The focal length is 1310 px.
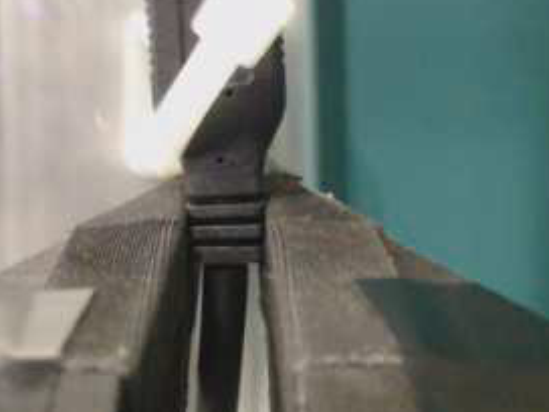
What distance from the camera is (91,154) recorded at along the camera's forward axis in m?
0.189

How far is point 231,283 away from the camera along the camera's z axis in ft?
0.491

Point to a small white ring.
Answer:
[212,51]

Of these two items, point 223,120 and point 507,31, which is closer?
point 223,120

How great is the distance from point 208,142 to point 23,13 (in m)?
0.056

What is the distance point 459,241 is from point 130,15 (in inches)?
2.54

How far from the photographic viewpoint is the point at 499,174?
0.212 meters

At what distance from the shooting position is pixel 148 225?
0.123 meters

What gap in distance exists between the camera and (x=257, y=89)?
5.57 inches

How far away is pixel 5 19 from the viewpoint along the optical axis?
0.608 ft

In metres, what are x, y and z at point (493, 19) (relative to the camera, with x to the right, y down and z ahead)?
(0.035, -0.030, 0.210)

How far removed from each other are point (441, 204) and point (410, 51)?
0.082ft

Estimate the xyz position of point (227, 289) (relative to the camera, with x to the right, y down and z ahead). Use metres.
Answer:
(-0.005, 0.010, 0.150)

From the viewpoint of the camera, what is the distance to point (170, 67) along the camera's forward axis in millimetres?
141

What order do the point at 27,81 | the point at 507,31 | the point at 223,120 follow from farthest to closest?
the point at 507,31 > the point at 27,81 > the point at 223,120

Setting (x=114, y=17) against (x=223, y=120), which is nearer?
(x=223, y=120)

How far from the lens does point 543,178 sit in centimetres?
21.3
